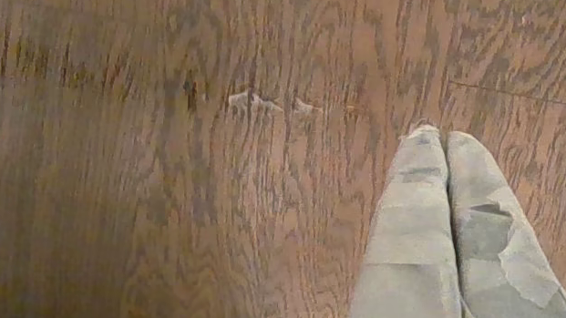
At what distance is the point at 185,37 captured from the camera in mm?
566

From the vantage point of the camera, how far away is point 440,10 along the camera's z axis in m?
0.53

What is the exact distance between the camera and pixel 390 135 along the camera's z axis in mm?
551

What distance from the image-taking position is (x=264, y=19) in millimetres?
554

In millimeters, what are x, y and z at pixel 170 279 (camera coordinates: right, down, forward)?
(-107, 119, 600)

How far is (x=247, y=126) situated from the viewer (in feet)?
1.87

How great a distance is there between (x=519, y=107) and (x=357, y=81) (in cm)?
15.7

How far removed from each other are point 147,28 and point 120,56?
0.117ft

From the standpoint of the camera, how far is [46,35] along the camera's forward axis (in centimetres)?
58.4

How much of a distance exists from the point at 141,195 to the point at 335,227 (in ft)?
0.62

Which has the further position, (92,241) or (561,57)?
(92,241)

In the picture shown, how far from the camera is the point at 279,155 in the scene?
56.9 centimetres

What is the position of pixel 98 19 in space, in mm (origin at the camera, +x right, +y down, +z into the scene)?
(-164, -127, 575)

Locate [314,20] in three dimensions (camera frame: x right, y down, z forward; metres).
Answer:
(0.031, -0.128, 0.548)

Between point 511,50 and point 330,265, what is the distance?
0.890 ft

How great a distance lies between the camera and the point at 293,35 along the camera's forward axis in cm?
55.2

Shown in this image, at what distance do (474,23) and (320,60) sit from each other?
14.8 cm

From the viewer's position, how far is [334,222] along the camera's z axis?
0.57 m

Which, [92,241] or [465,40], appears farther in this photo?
[92,241]

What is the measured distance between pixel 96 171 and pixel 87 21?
139mm
